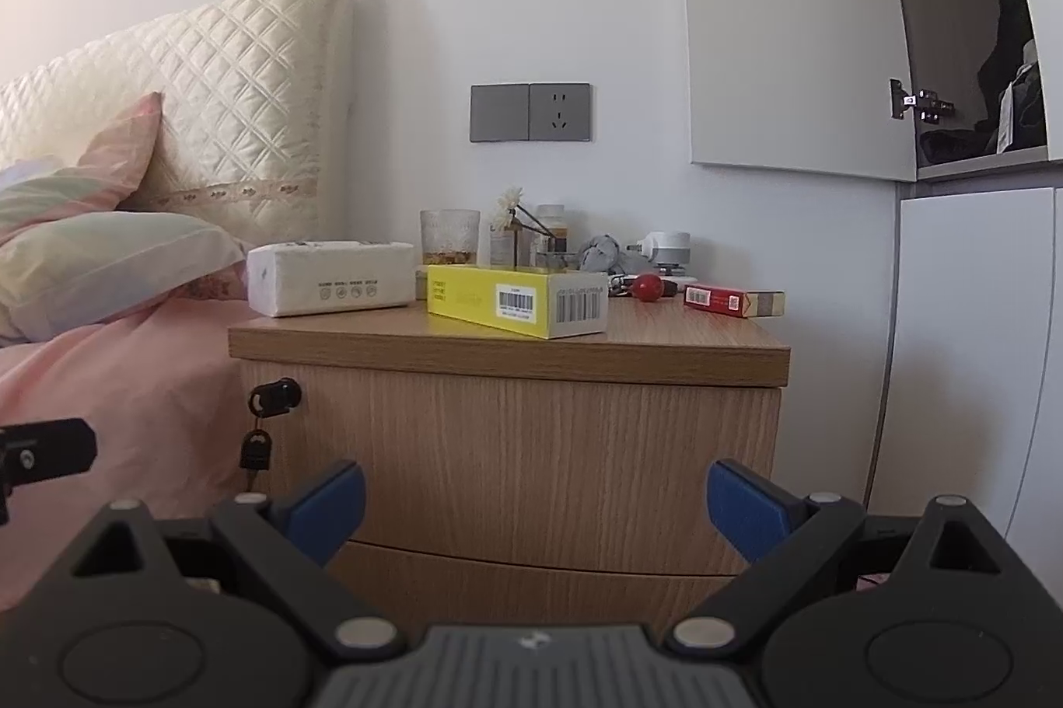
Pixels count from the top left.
the yellow box seen at (547, 305) how wide -> about 41 mm
